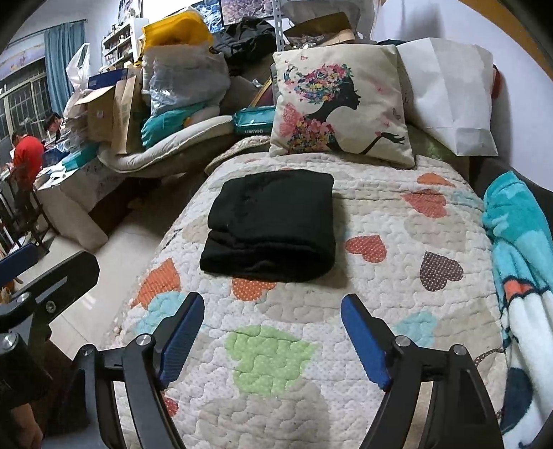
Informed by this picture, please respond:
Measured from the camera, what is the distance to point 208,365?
188mm

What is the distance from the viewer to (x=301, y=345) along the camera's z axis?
7.99 inches

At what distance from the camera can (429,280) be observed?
238 millimetres

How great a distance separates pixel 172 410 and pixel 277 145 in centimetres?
59.2

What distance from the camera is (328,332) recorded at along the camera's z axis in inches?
8.35

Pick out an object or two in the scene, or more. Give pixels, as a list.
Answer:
- teal blanket (525, 276)

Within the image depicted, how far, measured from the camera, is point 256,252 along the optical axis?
0.273m

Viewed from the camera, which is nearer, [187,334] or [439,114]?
[187,334]

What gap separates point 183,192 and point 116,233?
1.583 ft

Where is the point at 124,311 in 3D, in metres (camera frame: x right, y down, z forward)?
(-0.230, 0.128, 0.253)

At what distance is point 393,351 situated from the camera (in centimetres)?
6.4

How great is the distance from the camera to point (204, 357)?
195mm

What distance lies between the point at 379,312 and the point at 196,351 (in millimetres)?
217

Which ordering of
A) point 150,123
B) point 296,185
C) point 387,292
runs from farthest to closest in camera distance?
point 150,123 > point 296,185 > point 387,292

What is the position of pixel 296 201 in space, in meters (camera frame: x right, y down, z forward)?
(0.027, -0.032, 0.300)

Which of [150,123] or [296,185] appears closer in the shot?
[296,185]

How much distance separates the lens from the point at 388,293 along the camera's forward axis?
24.2 centimetres

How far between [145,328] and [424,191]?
532mm
